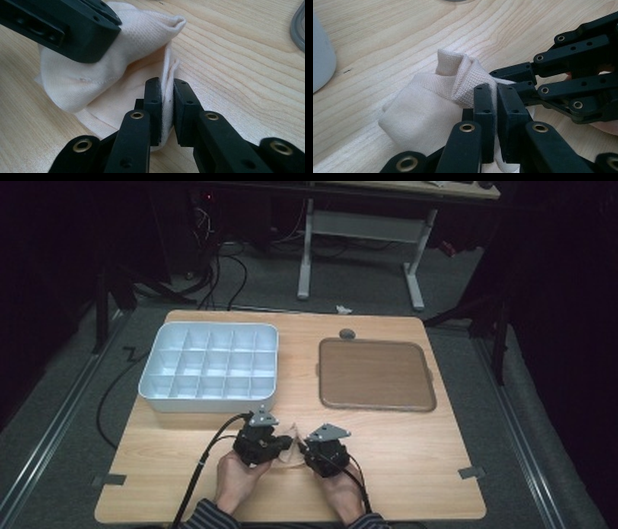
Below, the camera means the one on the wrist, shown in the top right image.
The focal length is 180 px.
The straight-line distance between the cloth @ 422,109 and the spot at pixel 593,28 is 125 millimetres.
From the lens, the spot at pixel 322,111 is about 133 millimetres away.
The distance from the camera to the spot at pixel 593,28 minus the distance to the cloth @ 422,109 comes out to 21 millimetres.
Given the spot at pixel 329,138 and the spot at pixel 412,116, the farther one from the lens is the spot at pixel 329,138.
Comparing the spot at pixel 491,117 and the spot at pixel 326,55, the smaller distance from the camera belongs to the spot at pixel 491,117.
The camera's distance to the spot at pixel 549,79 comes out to 187 millimetres.
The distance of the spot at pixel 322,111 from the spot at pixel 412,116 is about 80 millimetres.
